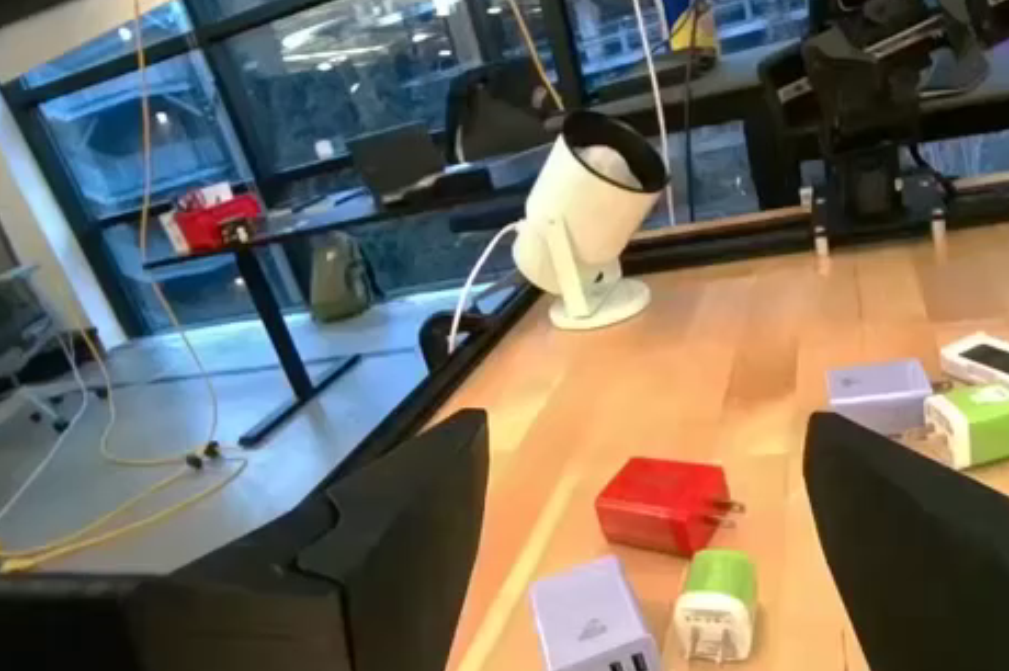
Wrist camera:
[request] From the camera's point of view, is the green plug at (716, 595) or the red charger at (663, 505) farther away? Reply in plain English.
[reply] Checking the red charger at (663, 505) against the green plug at (716, 595), the farther from the camera turns out to be the red charger.
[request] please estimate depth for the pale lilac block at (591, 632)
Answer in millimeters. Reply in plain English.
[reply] In camera coordinates, the pale lilac block at (591, 632) has a depth of 290 millimeters.
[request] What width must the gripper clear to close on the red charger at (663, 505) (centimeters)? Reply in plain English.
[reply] In reality, the red charger at (663, 505) is 6.4 centimeters wide.
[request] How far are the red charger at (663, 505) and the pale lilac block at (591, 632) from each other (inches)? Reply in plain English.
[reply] The pale lilac block at (591, 632) lies at a distance from the red charger at (663, 505) of about 3.3 inches.
